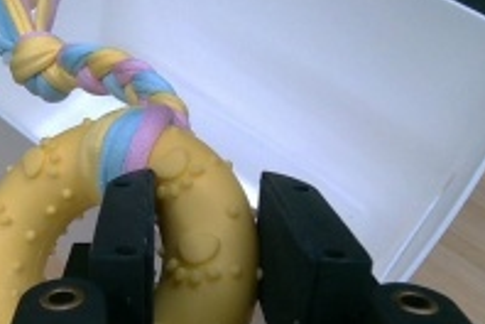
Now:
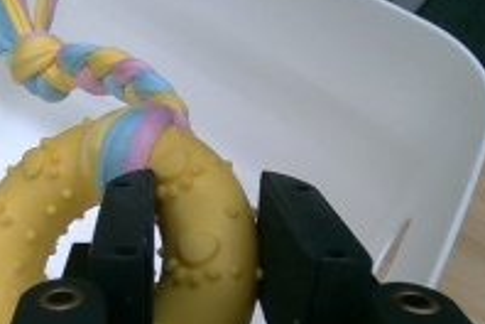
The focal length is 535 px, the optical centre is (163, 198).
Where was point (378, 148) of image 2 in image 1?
[433, 126]
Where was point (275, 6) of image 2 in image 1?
[351, 2]
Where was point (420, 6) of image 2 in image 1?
out of view
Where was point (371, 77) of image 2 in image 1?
[429, 61]
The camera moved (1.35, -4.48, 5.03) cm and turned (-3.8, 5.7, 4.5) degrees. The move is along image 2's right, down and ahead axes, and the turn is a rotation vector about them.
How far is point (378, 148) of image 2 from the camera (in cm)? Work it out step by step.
In image 1: (433, 126)
Lens distortion: small
Corrected for the turn = (433, 126) rotated by (3.8, -5.7, -4.5) degrees = (365, 75)
Shift in y = 75 - 148 = -73 px
Pixels from centre = 75 - 198 = -123 px
Depth = (focal length · move down - pixels from centre · move ahead) / shift = (535 · (-4.48) - (-123) · 5.03) / (-73) = (-2396.8 - (-618.69)) / (-73) = -1778.11 / (-73) = 24.4 cm
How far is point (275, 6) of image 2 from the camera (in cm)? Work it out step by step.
In image 1: (351, 2)
Lens distortion: small
Corrected for the turn = (351, 2) rotated by (3.8, -5.7, -4.5) degrees = (280, -45)
Shift in y = -45 - 6 = -51 px
Pixels from centre = -45 - 198 = -243 px
Depth = (focal length · move down - pixels from centre · move ahead) / shift = (535 · (-4.48) - (-243) · 5.03) / (-51) = (-2396.8 - (-1222.29)) / (-51) = -1174.51 / (-51) = 23.0 cm
